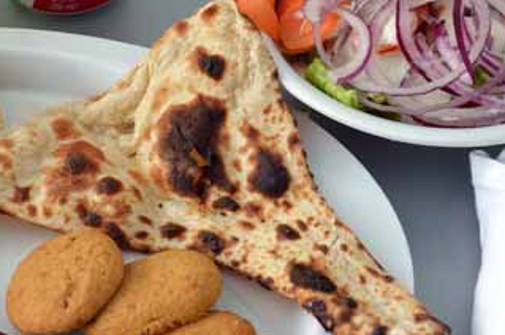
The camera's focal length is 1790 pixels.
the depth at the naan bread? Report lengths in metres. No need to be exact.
It's roughly 0.74m from the lens.
